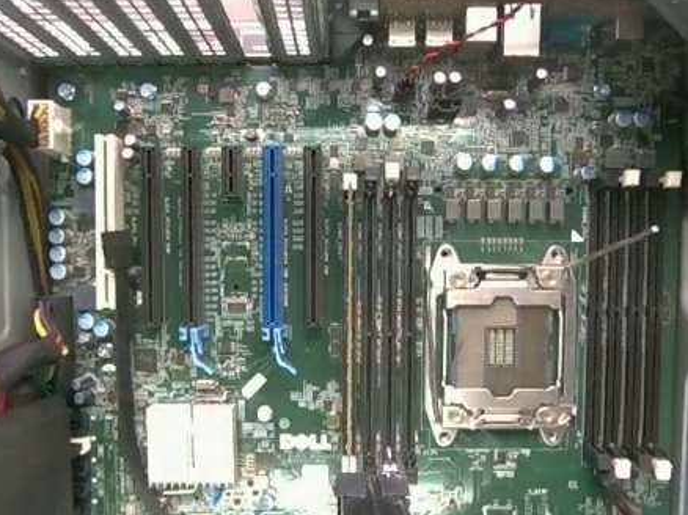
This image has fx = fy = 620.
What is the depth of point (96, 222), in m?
0.30
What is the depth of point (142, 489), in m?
0.32
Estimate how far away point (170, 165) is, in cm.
31.5
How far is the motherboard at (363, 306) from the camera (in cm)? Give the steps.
Real span ≈ 30.5 cm
Opposite edges: (78, 316), (674, 296)
Span in the image = √((674 − 78)² + (316 − 296)²) = 596 px
Depth = focal length × real span / span in the image = 620 × 30.5 / 596 = 31.7 cm
